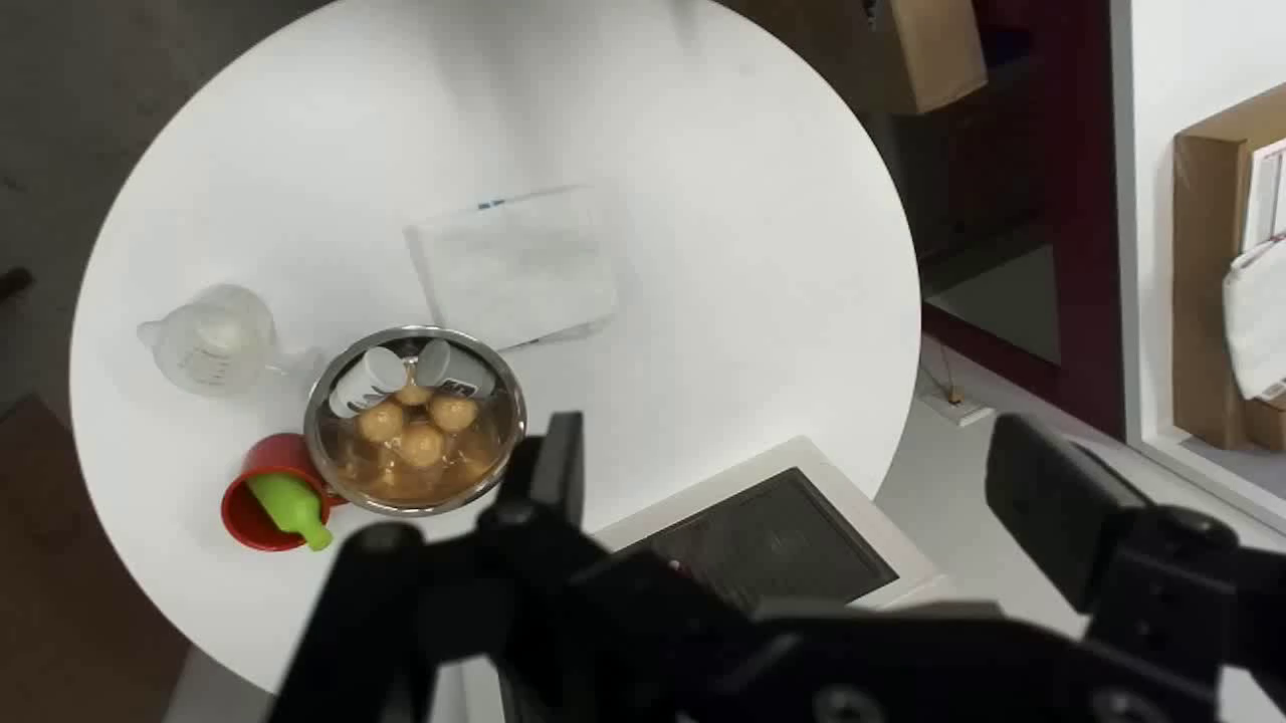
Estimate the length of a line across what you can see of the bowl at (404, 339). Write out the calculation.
Actual size ≈ 19.4 cm
Edge pixels: (303, 421), (525, 421)
Size in pixels = 525 - 303 = 222 px
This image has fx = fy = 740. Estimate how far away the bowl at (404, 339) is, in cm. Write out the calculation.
Depth = focal length · actual size / size in pixels = 740 · 19.4 / 222 = 64.7 cm
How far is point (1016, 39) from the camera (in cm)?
106.7
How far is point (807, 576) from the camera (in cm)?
69.8
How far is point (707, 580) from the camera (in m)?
0.740
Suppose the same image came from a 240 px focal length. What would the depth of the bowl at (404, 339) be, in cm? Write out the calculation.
Depth = focal length · actual size / size in pixels = 240 · 19.4 / 222 = 21.0 cm
